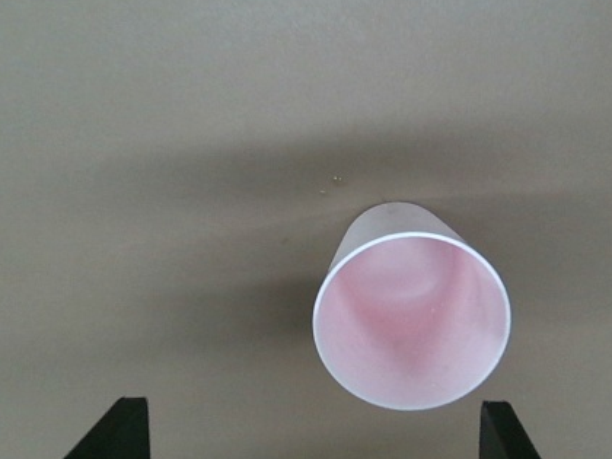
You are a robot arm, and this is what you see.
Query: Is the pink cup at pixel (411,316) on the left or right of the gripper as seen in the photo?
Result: right
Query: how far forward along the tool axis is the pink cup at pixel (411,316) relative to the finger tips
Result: 12.5 centimeters
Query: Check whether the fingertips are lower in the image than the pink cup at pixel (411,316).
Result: yes
